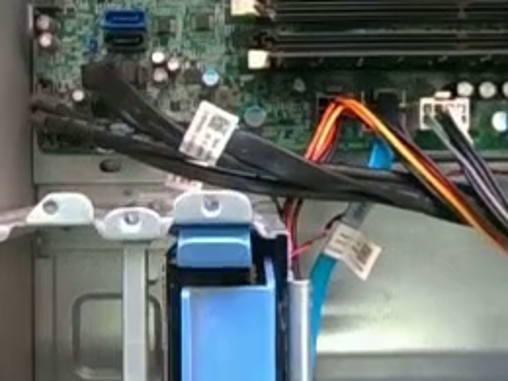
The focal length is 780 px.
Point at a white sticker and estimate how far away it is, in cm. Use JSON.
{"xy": [350, 247], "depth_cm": 27.8}
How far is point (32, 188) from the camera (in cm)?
32.1
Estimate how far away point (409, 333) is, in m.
0.330
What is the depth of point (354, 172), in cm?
26.0
